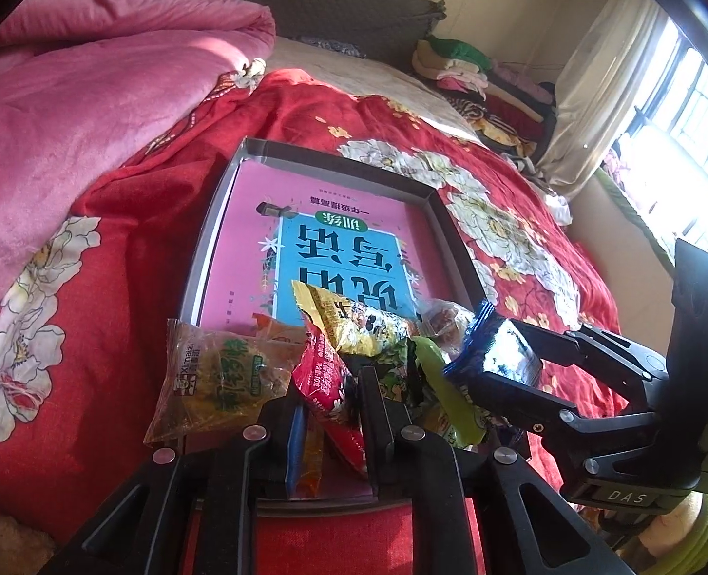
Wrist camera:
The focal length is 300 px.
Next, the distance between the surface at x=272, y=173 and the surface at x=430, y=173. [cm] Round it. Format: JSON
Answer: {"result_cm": 25}
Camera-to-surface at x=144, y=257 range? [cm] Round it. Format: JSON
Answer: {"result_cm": 19}
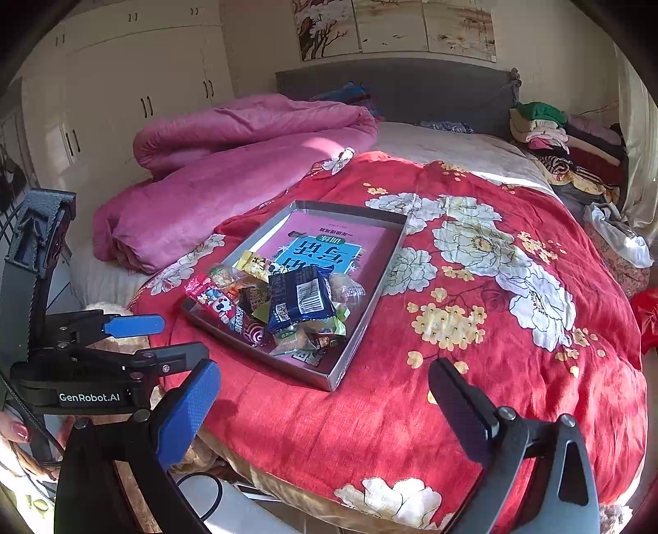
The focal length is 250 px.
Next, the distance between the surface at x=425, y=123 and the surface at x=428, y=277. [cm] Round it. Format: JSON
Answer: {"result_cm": 175}
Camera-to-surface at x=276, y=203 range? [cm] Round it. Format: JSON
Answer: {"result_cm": 53}
